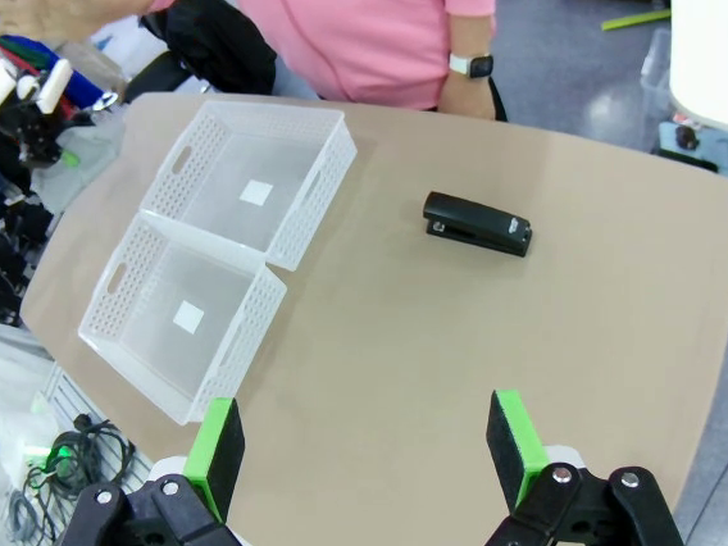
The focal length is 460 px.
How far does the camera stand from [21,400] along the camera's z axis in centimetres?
165.1

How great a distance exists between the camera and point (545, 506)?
0.273ft

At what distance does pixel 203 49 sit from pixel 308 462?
1936mm

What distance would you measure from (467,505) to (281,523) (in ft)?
0.690

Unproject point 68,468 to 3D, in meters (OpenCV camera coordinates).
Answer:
(-0.610, 0.405, 0.766)

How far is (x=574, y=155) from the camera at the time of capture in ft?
1.649

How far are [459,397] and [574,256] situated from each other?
0.192 metres

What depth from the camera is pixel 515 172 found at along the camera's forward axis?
0.525 meters

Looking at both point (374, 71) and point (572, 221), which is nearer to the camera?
point (572, 221)

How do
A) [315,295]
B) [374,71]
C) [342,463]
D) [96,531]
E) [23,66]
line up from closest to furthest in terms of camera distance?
[96,531], [342,463], [315,295], [374,71], [23,66]

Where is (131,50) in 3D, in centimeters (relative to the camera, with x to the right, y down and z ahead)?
(-178.8, -171.6, 299.0)

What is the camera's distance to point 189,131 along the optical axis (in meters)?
0.693

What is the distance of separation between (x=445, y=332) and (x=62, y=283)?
30.46 inches

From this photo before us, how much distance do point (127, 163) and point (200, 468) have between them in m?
0.937

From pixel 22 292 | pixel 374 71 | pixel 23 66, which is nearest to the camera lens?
pixel 374 71

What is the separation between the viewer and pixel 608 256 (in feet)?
1.460

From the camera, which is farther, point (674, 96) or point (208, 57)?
point (208, 57)

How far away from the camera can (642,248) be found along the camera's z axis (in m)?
0.433

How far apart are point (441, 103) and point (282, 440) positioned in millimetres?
522

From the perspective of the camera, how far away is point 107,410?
0.632 m

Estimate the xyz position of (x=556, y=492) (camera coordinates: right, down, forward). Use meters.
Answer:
(0.042, 0.047, 0.087)

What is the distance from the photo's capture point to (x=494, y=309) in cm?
47.5

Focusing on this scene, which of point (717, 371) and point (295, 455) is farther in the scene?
point (295, 455)
